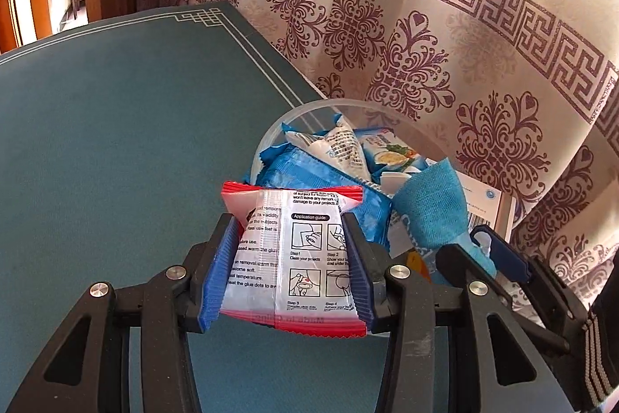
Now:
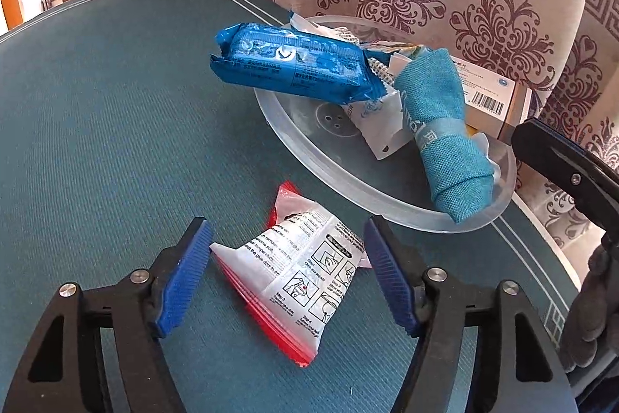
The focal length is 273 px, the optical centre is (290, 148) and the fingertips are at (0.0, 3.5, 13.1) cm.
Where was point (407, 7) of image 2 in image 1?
[416, 94]
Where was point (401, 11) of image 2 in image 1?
[411, 97]
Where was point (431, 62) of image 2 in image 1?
[433, 181]
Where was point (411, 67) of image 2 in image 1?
[411, 187]
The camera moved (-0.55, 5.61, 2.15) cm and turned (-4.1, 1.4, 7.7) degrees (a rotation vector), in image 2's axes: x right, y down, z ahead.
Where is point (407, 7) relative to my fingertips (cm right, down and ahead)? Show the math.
In image 1: (416, 94)
Lens distortion: too large to triangulate
Estimated depth ~ 24.7 cm
Right of the camera ~ 12.7 cm
Down from the camera ~ -15.3 cm
From the fingertips = (right, down, depth) - fingertips = (12.7, -15.3, 24.7) - (0.0, 3.5, 13.1) = (12.7, -18.8, 11.6) cm
Is that point where the fingertips would close? no
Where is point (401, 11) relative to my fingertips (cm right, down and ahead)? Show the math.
In image 1: (411, 97)
Lens distortion: too large to triangulate
Estimated depth ~ 25.1 cm
Right of the camera ~ 12.1 cm
Down from the camera ~ -14.9 cm
From the fingertips = (right, down, depth) - fingertips = (12.1, -14.9, 25.1) - (0.0, 3.5, 13.1) = (12.1, -18.4, 12.0) cm
Is that point where the fingertips would close? no
